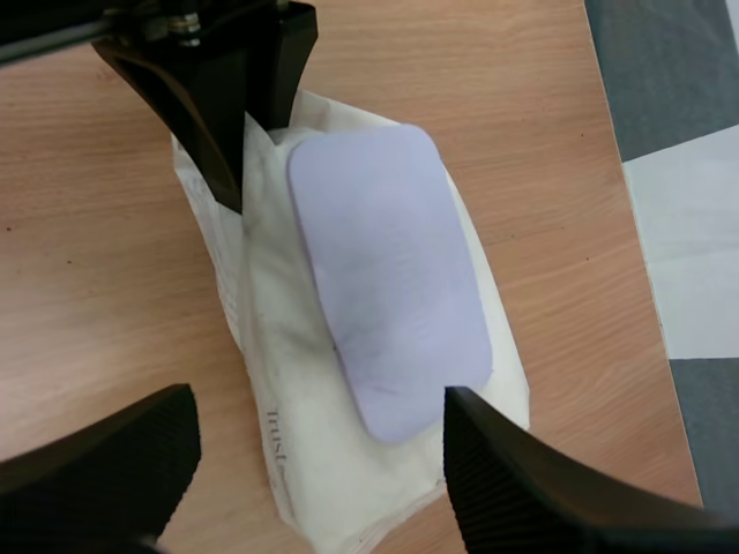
Pick the farther one: the point at x=562, y=312 or the point at x=352, y=500. The point at x=562, y=312, I'd say.
Pick the farther one: the point at x=176, y=487 or the point at x=116, y=292. The point at x=116, y=292, I'd say.
Pick the farther one: the point at x=500, y=193 or the point at x=169, y=89. The point at x=500, y=193, I'd say.
From where this photo was taken, how far away is the point at x=274, y=104? Around 16.5 centimeters.
Let me check the distance from the point at x=176, y=487 to the point at x=352, y=500. I'd say 7.8 centimeters.
Please compute the straight-line distance between the point at x=116, y=292 and the point at x=274, y=104. Close to 11.0 centimeters.
